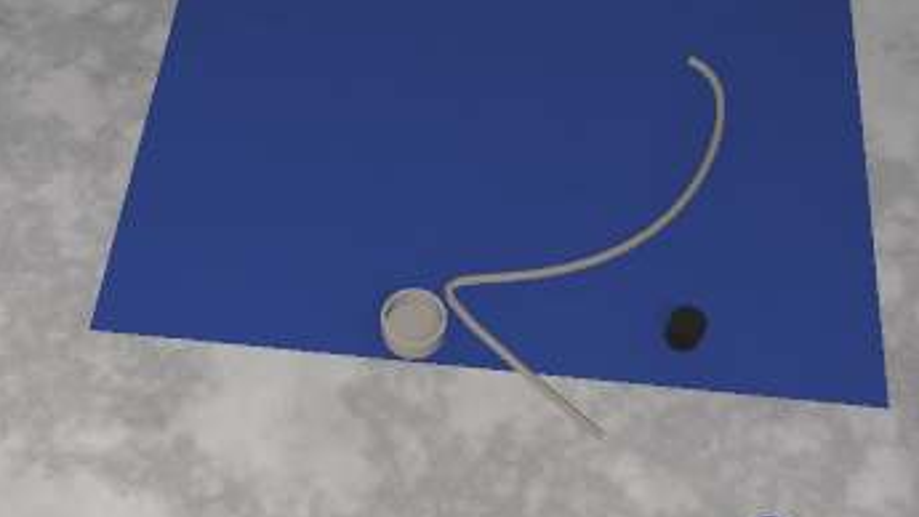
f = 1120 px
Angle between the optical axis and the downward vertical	31°
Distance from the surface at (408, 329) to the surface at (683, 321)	0.139 m
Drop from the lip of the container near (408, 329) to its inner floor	0.011 m
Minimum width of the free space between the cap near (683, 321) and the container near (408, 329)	0.113 m
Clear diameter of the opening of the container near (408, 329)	0.029 m
